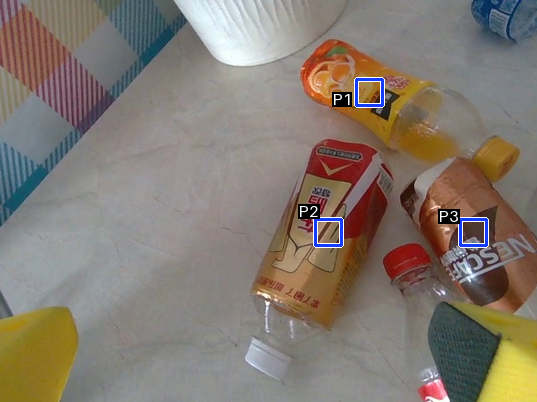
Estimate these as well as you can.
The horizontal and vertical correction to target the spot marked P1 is ten centimetres right and one centimetre up.
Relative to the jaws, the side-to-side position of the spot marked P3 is fourteen centimetres right.
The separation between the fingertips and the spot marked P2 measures seventeen centimetres.
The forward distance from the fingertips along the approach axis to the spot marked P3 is twelve centimetres.
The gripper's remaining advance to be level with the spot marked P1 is twenty-five centimetres.
